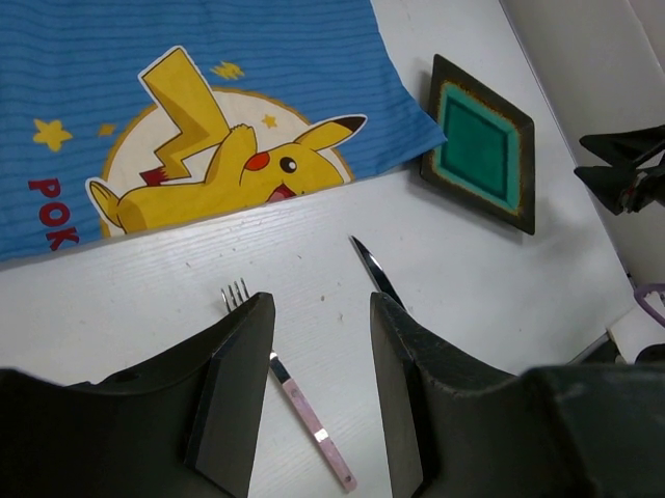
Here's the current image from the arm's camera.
the spot at pixel x=493, y=253 depth estimate:
54.1 cm
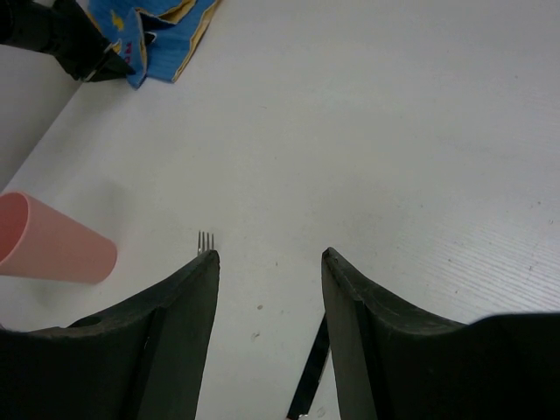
the spot at pixel x=21, y=75 depth estimate:
57.0 cm
